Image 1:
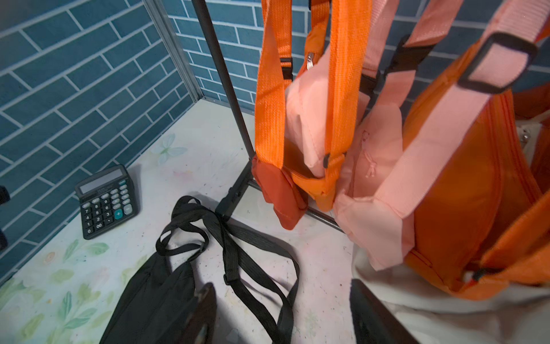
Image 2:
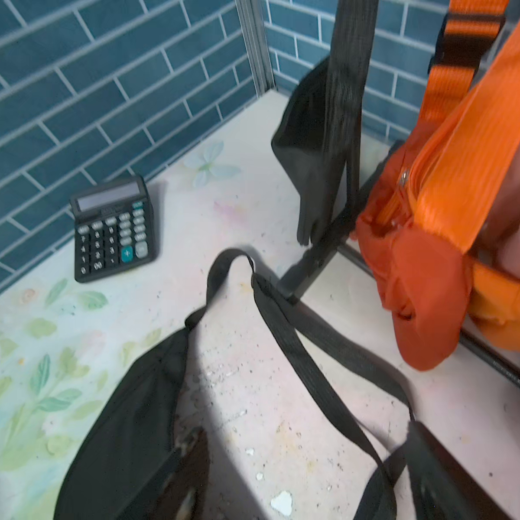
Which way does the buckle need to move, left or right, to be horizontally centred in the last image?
left
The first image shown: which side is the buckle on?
right
